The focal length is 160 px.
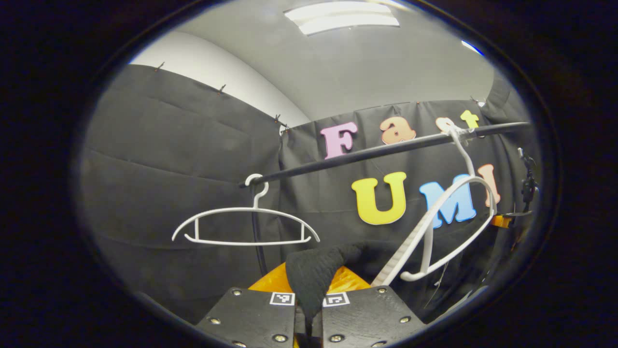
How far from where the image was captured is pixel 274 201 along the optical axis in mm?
1002

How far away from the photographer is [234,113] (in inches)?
38.12

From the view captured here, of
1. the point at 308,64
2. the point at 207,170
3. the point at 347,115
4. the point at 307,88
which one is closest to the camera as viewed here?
the point at 207,170

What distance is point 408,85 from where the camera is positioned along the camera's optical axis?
173.5 cm

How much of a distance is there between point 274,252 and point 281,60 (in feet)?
8.468

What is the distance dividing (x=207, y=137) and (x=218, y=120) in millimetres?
192

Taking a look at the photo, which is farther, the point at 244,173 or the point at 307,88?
the point at 307,88

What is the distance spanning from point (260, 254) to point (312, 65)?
8.252ft

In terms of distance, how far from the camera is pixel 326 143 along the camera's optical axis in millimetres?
1126

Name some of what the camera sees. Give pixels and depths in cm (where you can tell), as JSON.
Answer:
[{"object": "black knit garment", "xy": [313, 270]}, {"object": "black rail", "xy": [386, 150], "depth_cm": 21.7}, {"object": "white hanger", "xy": [449, 217]}, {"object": "dark clamp stand", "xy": [529, 183]}]

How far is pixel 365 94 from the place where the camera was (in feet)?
7.314

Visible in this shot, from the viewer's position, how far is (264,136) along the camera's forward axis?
3.873 ft

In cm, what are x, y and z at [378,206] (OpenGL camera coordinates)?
(38.5, -19.1, -76.6)

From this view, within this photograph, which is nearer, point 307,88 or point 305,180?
point 305,180

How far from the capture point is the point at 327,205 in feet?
2.982

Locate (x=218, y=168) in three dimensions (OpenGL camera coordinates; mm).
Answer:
(-489, 42, -740)

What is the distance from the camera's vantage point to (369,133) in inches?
39.56

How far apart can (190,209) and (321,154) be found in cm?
92.2
